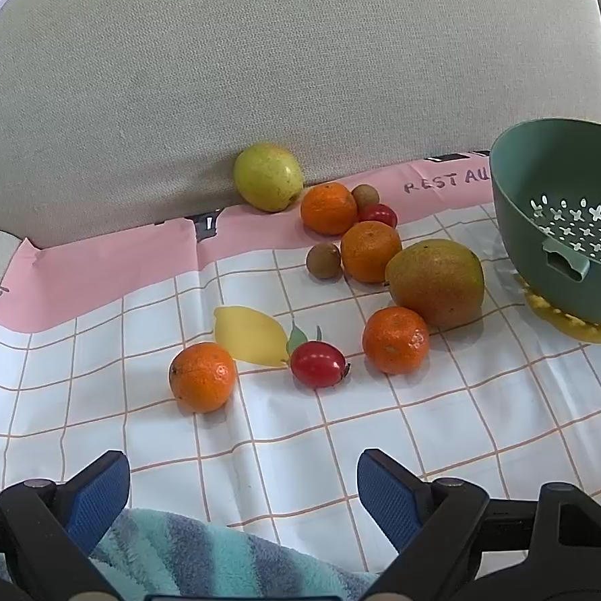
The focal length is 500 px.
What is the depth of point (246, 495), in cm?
28.0
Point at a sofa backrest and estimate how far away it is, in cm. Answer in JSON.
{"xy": [240, 58], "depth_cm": 43.6}
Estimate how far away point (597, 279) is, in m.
0.250
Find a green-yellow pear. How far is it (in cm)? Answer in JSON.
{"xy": [267, 176], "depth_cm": 44.8}
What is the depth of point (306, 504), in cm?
27.7
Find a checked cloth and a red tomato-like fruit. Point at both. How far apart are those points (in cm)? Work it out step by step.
Checked cloth: at (308, 429), depth ≈ 30.5 cm
Red tomato-like fruit: at (318, 363), depth ≈ 31.2 cm
Gap in the image plane ≈ 4.1 cm
Depth gap = 31.2 − 30.5 = 0.7 cm
Straight-line distance = √(gap in the image plane² + depth gap²) = √(4.1² + 0.7²) = 4.2 cm
